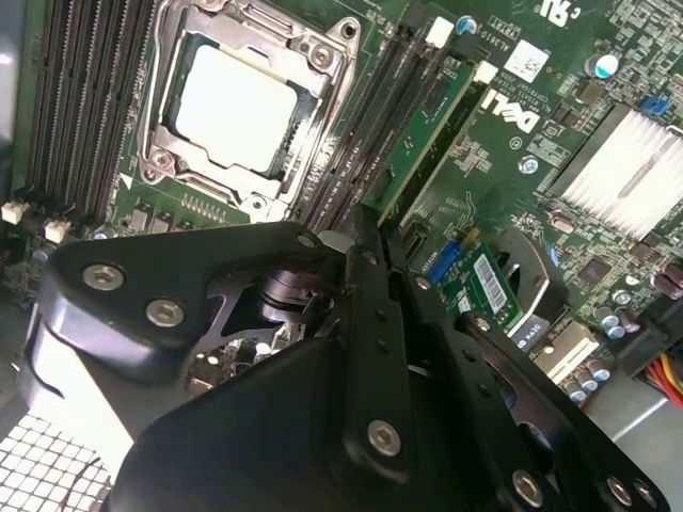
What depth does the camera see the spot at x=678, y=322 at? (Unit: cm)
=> 19.3cm
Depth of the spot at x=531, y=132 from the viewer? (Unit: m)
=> 0.175m
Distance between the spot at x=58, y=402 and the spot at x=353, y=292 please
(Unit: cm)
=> 6.3cm
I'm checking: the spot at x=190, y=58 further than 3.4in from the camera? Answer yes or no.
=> yes
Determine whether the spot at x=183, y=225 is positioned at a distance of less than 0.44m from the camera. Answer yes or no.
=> yes
